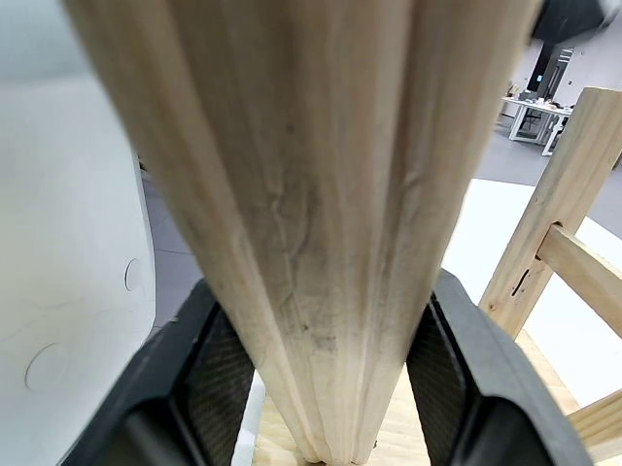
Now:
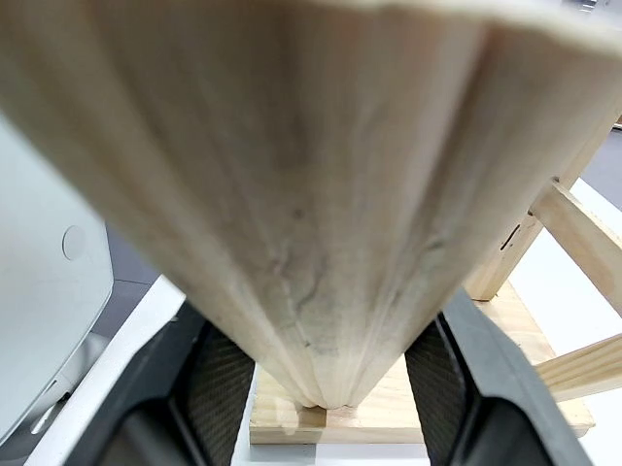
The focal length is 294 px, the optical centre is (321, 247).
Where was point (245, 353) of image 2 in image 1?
on the gripper
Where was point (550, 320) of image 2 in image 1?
[576, 356]
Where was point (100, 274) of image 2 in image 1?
[148, 305]
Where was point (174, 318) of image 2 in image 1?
on the gripper
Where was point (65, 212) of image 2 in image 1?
[130, 245]
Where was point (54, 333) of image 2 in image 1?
[108, 361]
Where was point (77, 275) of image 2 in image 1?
[132, 304]
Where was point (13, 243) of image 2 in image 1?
[89, 272]
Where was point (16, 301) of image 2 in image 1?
[84, 327]
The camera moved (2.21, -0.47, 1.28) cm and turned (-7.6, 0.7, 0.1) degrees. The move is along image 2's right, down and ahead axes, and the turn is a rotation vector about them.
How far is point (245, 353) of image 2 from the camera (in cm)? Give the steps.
Match in image 1: it moves with the camera, so can't triangulate
Depth ≈ 7.6 cm
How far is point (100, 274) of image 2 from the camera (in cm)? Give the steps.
Match in image 1: (148, 305)
Lens distortion: small
With the camera's turn undone = (148, 305) rotated by (7.6, -0.7, -0.1) degrees = (146, 266)
Parallax in x = 146 − 100 = 46 px
Pixels from centre = 146 − 321 = -175 px
Depth = (focal length × move right − pixels from centre × move ahead) ÷ parallax = (294 × 2.21 − (-175) × 1.28) ÷ 46 = (649.74 − (-224)) ÷ 46 = 873.74 ÷ 46 = 19.0 cm
